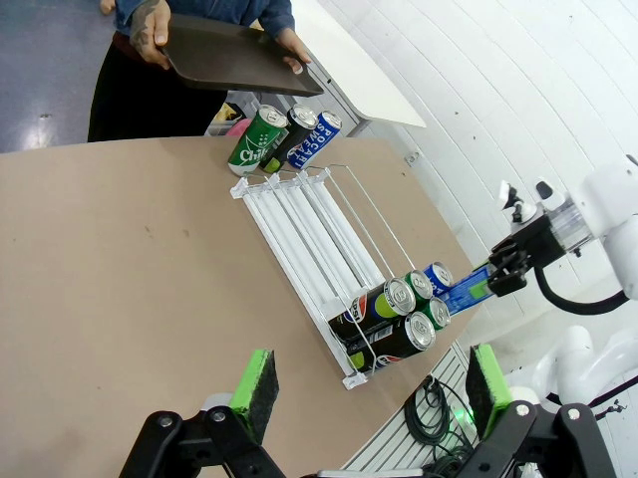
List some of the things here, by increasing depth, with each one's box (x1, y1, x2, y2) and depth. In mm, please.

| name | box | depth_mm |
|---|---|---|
| black soda can | [347, 312, 436, 372] | 463 |
| black soda can | [328, 278, 416, 343] | 489 |
| green soda can | [419, 298, 451, 331] | 532 |
| green soda can | [404, 270, 434, 308] | 533 |
| green soda can | [228, 106, 287, 176] | 538 |
| blue soda can | [439, 263, 494, 315] | 571 |
| blue soda can | [424, 262, 453, 297] | 594 |
| black soda can | [260, 104, 318, 173] | 598 |
| white wire can rack | [230, 164, 415, 389] | 637 |
| blue soda can | [288, 111, 342, 169] | 662 |

